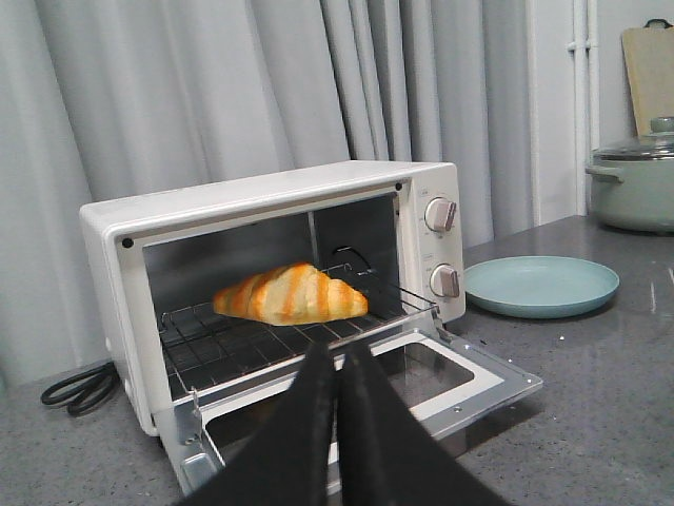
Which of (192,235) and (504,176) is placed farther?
(504,176)

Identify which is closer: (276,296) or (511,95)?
(276,296)

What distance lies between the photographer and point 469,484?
6.5cm

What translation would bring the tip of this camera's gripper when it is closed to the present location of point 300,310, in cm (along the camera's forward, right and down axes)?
(36.8, -3.4, 4.0)

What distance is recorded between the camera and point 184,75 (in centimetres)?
70.6

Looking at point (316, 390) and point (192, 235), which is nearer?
point (316, 390)

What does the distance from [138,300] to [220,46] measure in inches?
16.59

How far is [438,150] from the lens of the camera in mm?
942

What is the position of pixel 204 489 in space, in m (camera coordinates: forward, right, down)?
(0.062, -0.016, 0.031)

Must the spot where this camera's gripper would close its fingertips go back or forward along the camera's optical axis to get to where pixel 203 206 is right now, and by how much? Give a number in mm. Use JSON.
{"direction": "forward", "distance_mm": 324}

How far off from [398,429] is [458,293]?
51.1cm

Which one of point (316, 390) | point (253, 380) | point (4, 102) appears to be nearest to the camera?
point (316, 390)

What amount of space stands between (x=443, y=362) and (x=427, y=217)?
148mm

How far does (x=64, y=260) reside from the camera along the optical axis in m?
0.637

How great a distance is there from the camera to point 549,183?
1.098 meters

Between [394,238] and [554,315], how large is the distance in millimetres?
213

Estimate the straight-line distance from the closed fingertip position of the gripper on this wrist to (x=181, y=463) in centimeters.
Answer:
31.5

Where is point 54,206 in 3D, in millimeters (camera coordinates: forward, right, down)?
(622, -337, -31)

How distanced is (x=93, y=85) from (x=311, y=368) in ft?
2.187

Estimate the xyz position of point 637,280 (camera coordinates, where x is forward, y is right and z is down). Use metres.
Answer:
(0.713, 0.408, 0.066)

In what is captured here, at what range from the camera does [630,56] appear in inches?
44.83

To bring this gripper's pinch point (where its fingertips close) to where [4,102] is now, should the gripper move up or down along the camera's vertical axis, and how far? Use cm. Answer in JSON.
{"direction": "up", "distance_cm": 17.8}

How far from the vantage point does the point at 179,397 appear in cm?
45.1

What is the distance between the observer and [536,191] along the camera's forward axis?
1.085m

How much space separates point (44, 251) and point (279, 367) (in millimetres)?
343

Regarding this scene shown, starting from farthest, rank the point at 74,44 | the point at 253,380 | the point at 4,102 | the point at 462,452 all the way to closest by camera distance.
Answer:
the point at 74,44 → the point at 4,102 → the point at 253,380 → the point at 462,452

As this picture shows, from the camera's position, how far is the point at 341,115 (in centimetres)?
85.2
